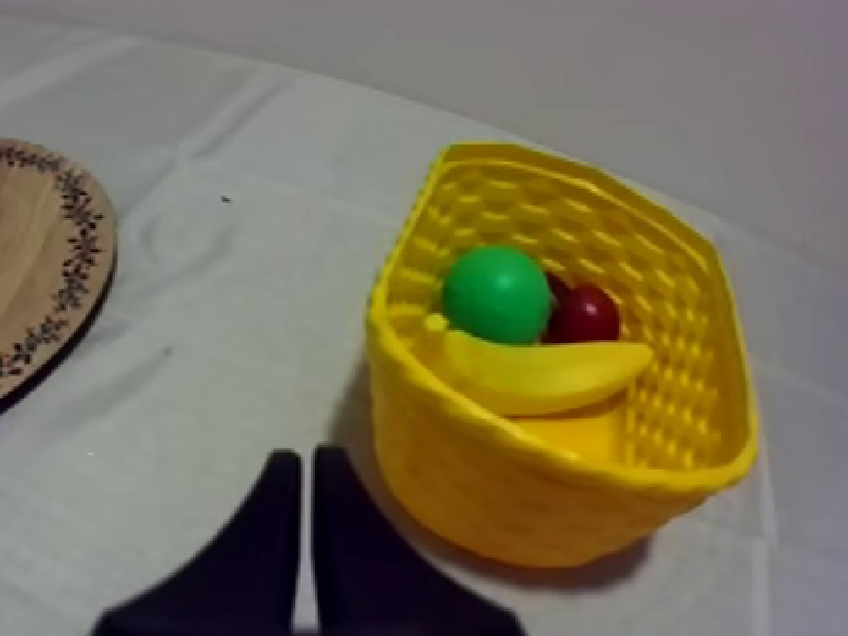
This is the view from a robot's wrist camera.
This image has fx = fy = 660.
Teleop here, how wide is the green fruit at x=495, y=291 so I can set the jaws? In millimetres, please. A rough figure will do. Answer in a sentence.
I'd estimate 64 millimeters.
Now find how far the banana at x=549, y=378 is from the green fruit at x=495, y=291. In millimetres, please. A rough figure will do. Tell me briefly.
Around 57 millimeters.
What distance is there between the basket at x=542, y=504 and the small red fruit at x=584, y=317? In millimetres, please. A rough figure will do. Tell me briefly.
Close to 174 millimeters.
